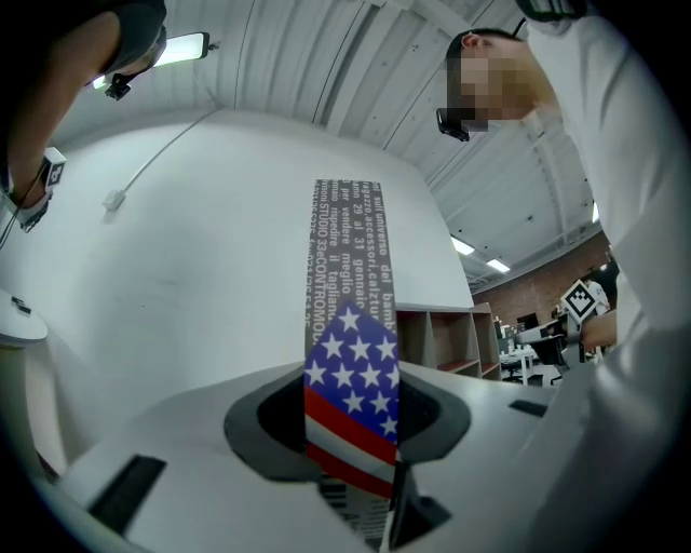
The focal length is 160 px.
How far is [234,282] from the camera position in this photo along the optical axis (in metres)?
0.452

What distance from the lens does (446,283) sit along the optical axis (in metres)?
0.861

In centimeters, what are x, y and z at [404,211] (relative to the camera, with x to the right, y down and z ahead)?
(38.9, -42.9, 99.5)

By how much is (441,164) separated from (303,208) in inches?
73.94

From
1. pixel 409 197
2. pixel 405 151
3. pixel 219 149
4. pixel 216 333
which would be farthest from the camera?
pixel 405 151

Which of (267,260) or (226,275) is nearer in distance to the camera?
(226,275)

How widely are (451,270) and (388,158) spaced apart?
121.8 cm

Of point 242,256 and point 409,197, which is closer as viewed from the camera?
point 242,256

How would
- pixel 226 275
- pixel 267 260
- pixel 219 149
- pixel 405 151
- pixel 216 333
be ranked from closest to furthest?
pixel 216 333
pixel 226 275
pixel 267 260
pixel 219 149
pixel 405 151

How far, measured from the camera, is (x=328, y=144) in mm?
1045

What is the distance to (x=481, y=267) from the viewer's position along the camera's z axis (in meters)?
3.473

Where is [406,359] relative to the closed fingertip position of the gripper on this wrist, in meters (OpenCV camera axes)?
(0.223, 0.259, 0.444)

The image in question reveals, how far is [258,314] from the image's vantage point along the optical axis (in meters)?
0.444

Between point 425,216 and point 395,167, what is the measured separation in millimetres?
607

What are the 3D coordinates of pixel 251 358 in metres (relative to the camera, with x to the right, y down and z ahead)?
(-0.260, 0.227, 0.388)

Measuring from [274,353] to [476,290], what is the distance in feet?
19.847

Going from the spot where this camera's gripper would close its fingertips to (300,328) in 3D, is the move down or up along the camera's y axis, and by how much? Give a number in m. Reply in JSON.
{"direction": "down", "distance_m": 0.107}

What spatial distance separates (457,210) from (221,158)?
9.278 ft

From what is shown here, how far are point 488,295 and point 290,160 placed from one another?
19.947ft

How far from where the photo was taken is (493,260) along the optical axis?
2794 millimetres

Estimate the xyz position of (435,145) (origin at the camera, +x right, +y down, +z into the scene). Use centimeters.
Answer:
(97.8, -142.0, 134.5)

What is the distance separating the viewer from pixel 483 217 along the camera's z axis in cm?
219.3

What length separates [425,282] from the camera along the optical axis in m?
0.785

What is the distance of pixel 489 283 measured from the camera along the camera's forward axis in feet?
13.706

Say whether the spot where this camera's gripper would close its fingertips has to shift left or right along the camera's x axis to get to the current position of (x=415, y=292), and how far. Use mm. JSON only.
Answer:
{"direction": "right", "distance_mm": 318}

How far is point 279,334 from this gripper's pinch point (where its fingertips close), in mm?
407

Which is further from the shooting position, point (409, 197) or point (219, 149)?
point (409, 197)
